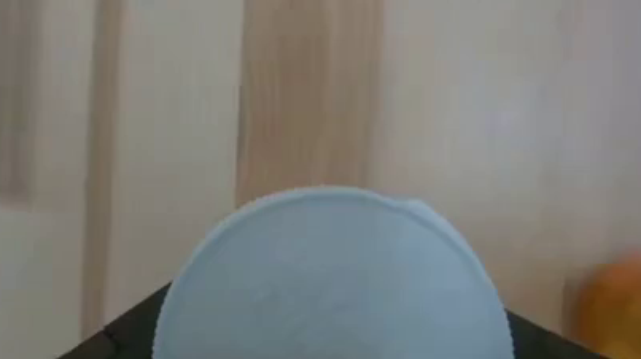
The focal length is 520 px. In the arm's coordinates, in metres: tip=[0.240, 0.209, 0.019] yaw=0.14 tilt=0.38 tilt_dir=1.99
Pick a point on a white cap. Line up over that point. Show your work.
White cap: pixel (336, 350)
Where the gripper would land: (306, 284)
Error right in the picture ≈ 0.004 m
Error up in the picture ≈ -0.001 m
Picture right, in the arm's axes = (cos(yaw), sin(yaw)) = (cos(0.14), sin(0.14)) = (0.990, 0.140)
Picture up, in the arm's axes = (-sin(yaw), cos(yaw)) = (-0.140, 0.990)
Move = error right × picture right + error up × picture up = 0.004 × (0.990, 0.140) + (-0.001) × (-0.140, 0.990) = (0.004, 0.000) m
Goal = tip + move = (0.240, 0.209) + (0.004, 0.000) = (0.244, 0.209) m
Distance to move = √(0.004² + 0.000²) = 0.004 m
Lined up before moving (within 0.02 m)? 0.004 < 0.02, so yes
